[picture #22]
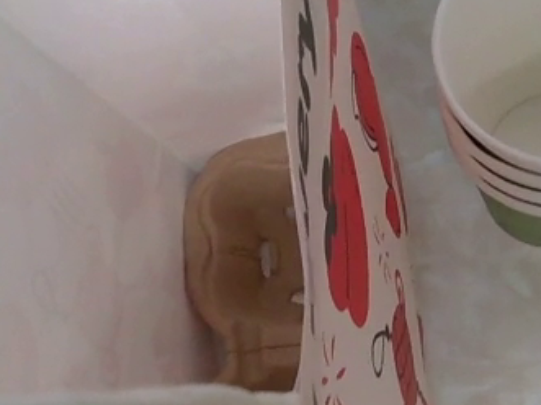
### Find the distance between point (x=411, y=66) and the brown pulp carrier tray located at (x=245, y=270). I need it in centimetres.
15.5 centimeters

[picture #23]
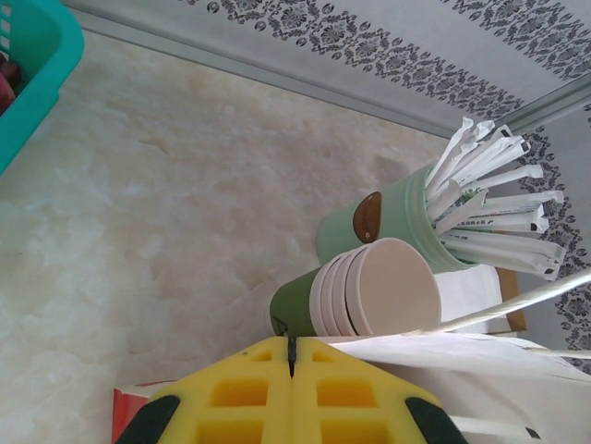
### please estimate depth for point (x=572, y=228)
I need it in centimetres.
62.9 centimeters

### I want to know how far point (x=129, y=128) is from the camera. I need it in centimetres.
35.4 centimeters

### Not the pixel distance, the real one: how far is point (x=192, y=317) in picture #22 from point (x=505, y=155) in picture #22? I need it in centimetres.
18.4 centimeters

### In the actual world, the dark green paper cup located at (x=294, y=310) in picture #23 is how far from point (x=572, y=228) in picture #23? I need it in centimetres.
58.6 centimeters

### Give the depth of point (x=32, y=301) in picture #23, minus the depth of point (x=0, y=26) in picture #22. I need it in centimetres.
4.0 centimeters

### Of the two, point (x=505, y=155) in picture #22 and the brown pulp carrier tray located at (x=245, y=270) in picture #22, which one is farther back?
the brown pulp carrier tray located at (x=245, y=270) in picture #22

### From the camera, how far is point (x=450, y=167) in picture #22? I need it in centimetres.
34.9 centimeters

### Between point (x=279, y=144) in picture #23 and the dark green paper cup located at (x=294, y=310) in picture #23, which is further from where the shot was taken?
point (x=279, y=144) in picture #23

